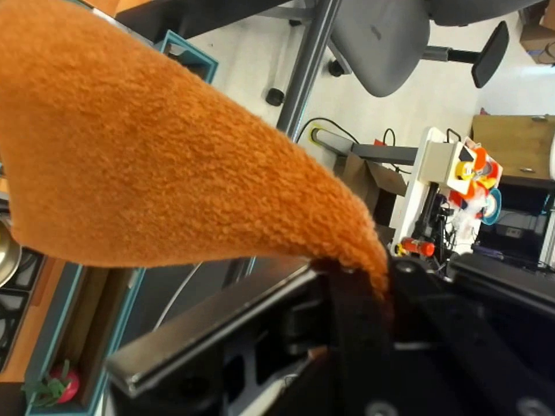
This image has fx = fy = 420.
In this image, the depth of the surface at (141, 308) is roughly 0.71m.
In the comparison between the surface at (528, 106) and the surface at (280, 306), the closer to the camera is the surface at (280, 306).
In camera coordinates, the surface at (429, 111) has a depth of 2.54m.
